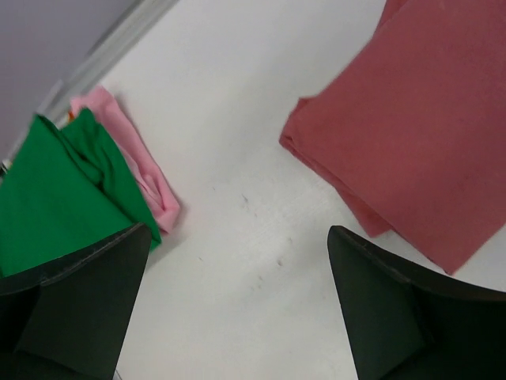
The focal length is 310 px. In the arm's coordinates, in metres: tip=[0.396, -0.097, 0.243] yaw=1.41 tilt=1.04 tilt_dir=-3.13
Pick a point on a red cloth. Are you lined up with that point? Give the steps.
Red cloth: at (405, 132)
Going straight down, the gripper lands at: (300, 233)
Offset right in the image ≈ 0.113 m
Offset up in the image ≈ 0.100 m
Image right, in the arm's axes = (cos(yaw), sin(yaw)) = (cos(1.41), sin(1.41)) = (0.160, 0.987)
Image up, in the arm's axes = (-sin(yaw), cos(yaw)) = (-0.987, 0.160)
Move = offset right * image right + offset up * image up = 0.113 * (0.160, 0.987) + 0.100 * (-0.987, 0.160) = (-0.081, 0.128) m
Goal = tip + move = (0.396, -0.097) + (-0.081, 0.128) = (0.315, 0.031) m
Distance to move = sqrt((-0.081)^2 + 0.128^2) = 0.151 m
Lined up (within 0.02 m)? 0.151 >= 0.02, so no
